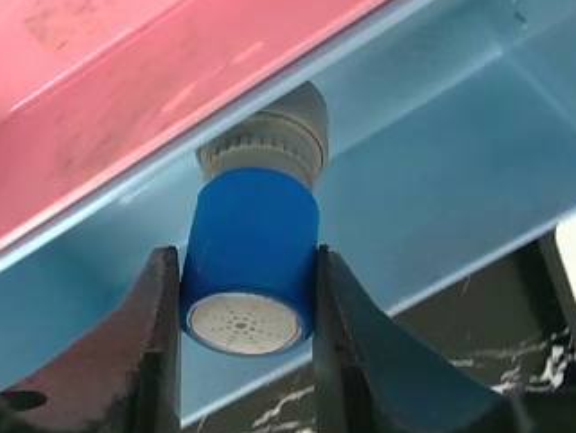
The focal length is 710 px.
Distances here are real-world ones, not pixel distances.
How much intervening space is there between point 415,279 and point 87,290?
0.357 ft

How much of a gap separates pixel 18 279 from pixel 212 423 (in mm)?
132

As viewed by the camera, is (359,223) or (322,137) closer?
(322,137)

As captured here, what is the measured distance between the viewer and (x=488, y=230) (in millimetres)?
182

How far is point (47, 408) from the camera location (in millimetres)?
70

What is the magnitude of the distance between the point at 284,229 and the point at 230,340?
2.3 centimetres

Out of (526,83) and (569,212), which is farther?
(526,83)

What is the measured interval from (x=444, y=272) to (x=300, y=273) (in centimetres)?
6.3

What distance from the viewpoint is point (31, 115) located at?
0.20m

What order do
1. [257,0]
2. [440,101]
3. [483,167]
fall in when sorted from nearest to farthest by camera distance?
[257,0]
[483,167]
[440,101]

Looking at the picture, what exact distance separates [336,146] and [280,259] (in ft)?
0.36

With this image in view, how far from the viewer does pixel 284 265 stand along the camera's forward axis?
0.417 feet

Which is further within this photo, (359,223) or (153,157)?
(359,223)

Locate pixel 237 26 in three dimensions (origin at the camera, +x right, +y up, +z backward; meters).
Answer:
(-0.012, 0.044, -0.162)

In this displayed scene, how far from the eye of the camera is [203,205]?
137 millimetres

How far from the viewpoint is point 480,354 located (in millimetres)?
305

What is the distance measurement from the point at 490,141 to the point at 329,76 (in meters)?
0.05

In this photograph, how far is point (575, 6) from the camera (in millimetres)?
138

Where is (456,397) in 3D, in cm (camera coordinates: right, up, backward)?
(1.8, -1.9, -7.5)

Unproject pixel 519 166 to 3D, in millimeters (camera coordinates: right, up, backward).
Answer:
(62, 14, -190)

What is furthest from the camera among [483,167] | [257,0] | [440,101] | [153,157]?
[440,101]

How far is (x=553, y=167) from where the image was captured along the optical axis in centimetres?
18.3

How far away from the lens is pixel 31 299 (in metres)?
0.20
